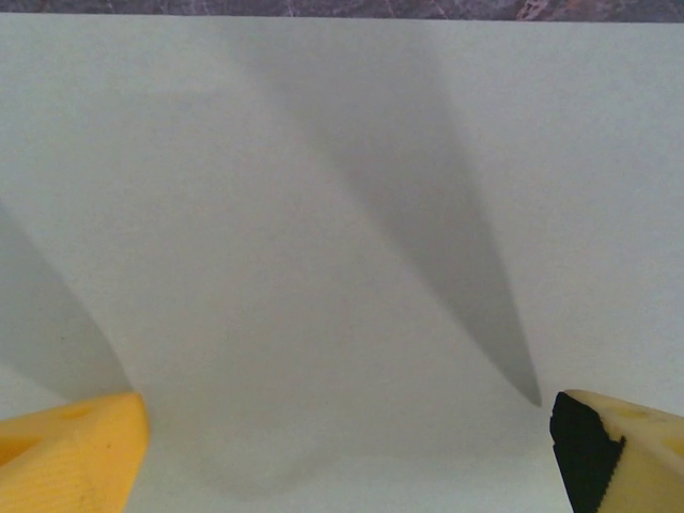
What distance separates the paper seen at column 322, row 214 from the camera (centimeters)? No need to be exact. 9 centimeters.
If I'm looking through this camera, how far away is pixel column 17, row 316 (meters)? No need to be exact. 0.09 meters.
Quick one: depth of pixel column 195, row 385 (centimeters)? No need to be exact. 10 centimeters.
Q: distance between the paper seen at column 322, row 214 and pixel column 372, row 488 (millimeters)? 66 millimeters.
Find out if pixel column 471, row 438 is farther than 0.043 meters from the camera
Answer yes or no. Yes.
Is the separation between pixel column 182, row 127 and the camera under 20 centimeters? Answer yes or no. Yes.
